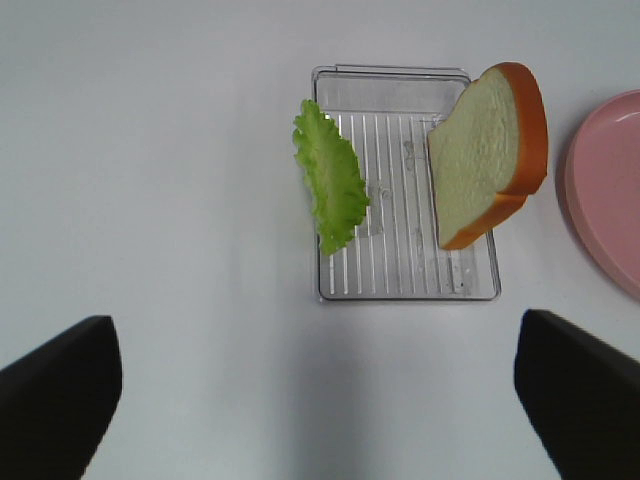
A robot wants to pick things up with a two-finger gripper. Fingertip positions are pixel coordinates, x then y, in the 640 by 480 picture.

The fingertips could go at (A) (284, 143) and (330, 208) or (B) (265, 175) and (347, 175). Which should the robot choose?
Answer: B

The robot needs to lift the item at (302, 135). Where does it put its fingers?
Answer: [[284, 174], [367, 173]]

